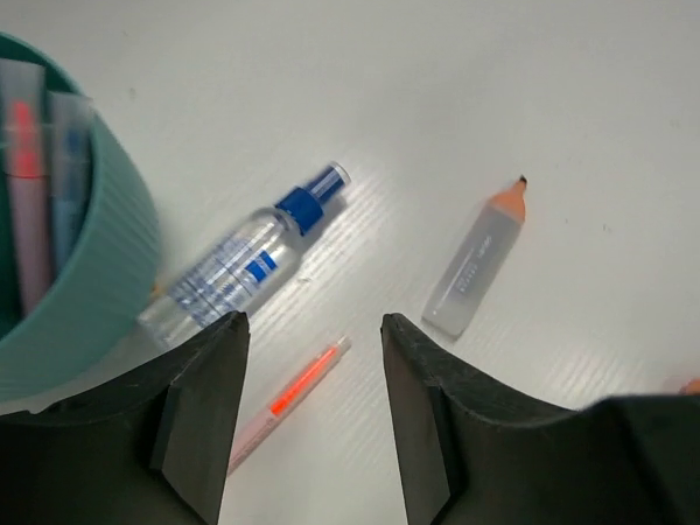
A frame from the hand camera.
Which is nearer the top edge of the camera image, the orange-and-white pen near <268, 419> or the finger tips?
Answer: the finger tips
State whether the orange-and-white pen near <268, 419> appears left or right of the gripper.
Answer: left
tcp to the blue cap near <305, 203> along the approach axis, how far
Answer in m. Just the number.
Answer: 0.096
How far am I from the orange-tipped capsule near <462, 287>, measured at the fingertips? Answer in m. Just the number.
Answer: 0.123
